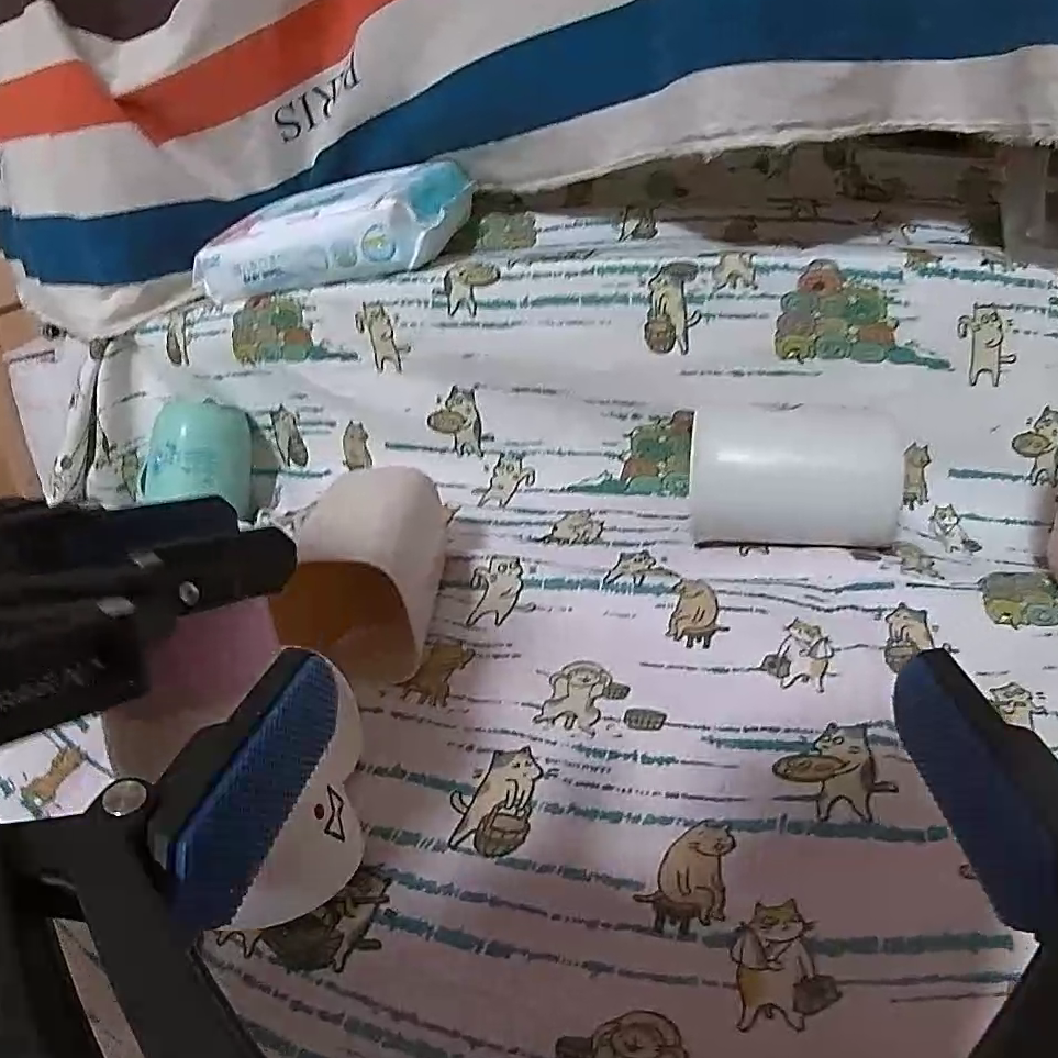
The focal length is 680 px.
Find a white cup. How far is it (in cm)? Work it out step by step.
Location: (772, 478)
Edges: (690, 474), (902, 479)
Apparent span = √((902 − 690)² + (479 − 474)²) = 212 px
Actual span ≈ 10.9 cm
Depth = focal length × actual span / apparent span = 680 × 10.9 / 212 = 35.0 cm
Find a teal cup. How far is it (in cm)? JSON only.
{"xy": [199, 444], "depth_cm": 42.5}
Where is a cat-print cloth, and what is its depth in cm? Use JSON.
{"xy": [663, 890], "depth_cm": 18.1}
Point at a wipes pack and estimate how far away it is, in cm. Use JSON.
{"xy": [388, 221], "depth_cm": 40.1}
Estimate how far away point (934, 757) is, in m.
0.090
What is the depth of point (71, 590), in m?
0.101
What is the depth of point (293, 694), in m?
0.094
